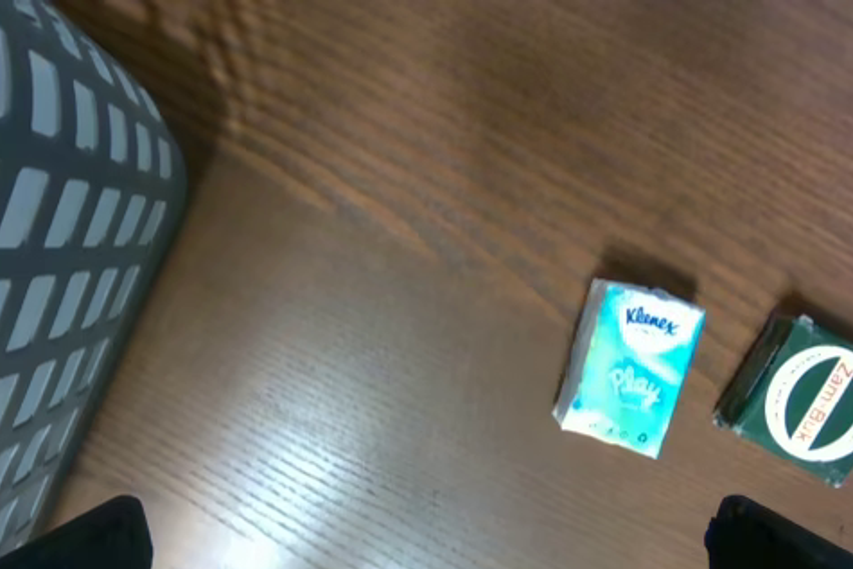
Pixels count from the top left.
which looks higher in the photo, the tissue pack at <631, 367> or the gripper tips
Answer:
the tissue pack at <631, 367>
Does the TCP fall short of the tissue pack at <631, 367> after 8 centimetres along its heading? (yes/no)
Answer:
yes
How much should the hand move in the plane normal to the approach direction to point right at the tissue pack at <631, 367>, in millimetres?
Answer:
right: 98 millimetres; down: 67 millimetres
